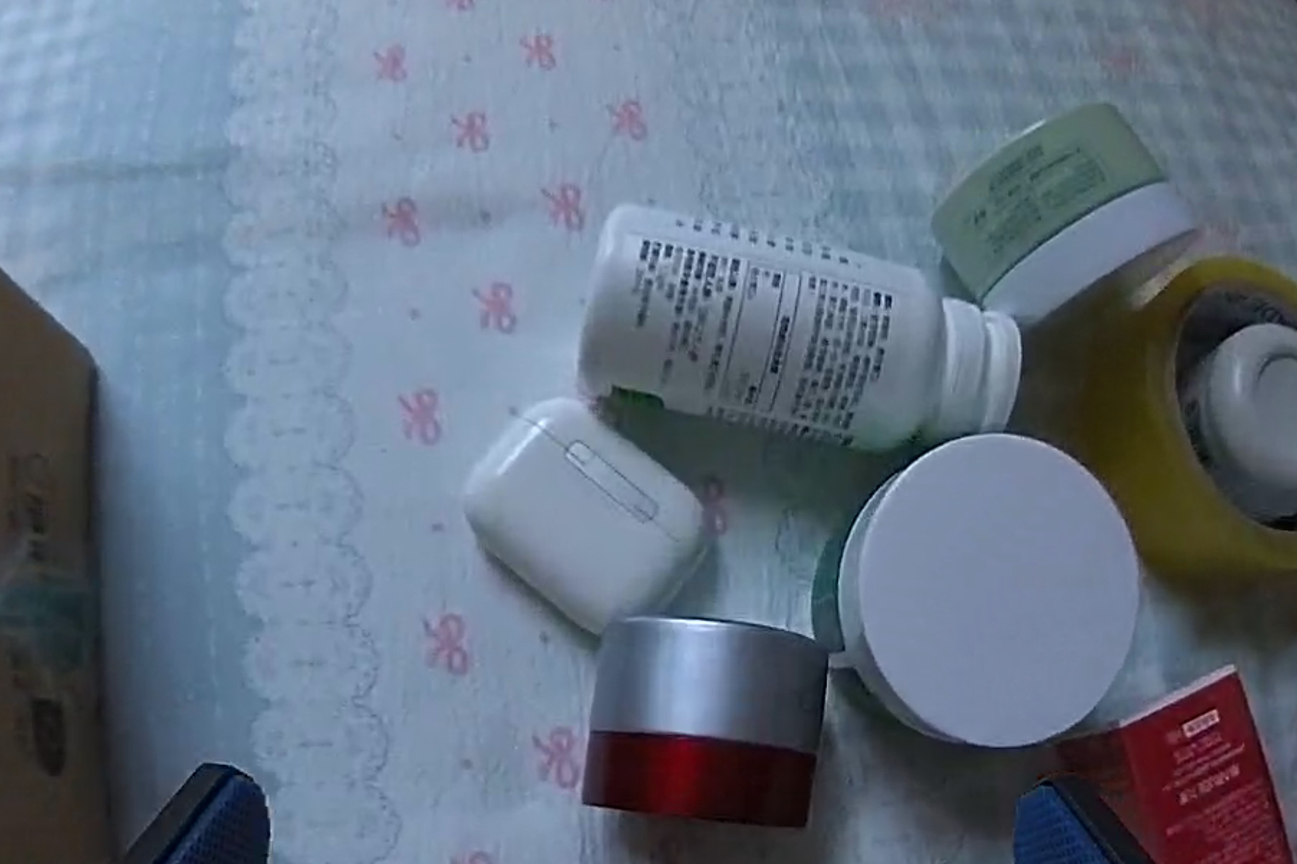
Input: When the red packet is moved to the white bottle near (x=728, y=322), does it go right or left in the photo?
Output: left
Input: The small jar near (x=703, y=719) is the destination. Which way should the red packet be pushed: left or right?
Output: left
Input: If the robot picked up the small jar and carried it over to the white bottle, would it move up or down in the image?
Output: up
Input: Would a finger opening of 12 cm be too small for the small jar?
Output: no
